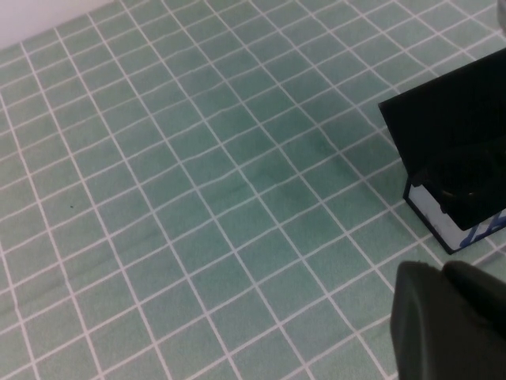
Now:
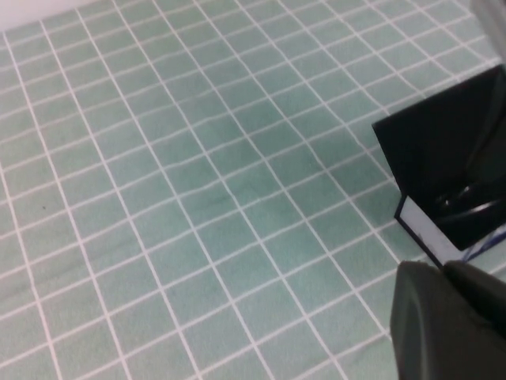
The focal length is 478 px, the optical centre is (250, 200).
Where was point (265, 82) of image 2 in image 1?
[274, 70]
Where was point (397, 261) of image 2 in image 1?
[413, 237]
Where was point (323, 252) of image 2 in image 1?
[341, 232]
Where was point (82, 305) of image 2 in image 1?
[114, 296]
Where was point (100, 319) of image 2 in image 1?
[131, 308]
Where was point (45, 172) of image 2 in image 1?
[70, 173]
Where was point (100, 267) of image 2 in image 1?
[128, 259]
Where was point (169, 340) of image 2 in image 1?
[198, 325]
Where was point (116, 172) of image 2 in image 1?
[137, 169]
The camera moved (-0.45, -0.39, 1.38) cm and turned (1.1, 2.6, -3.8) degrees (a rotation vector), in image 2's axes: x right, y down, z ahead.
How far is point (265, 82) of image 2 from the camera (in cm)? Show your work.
Same point in image 1: (274, 70)
Lens distortion: small
With the camera's turn undone = (274, 70) rotated by (-1.1, -2.6, 3.8) degrees = (260, 81)
Shift in x = 260 - 265 = -5 px, too small to triangulate
Depth by eye ~ 54.3 cm
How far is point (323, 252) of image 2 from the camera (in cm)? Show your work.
Same point in image 1: (341, 232)
Lens distortion: small
With the camera's turn undone = (341, 232) rotated by (-1.1, -2.6, 3.8) degrees = (316, 246)
Shift in x = 316 - 323 = -7 px, too small to triangulate
Depth by eye ~ 41.9 cm
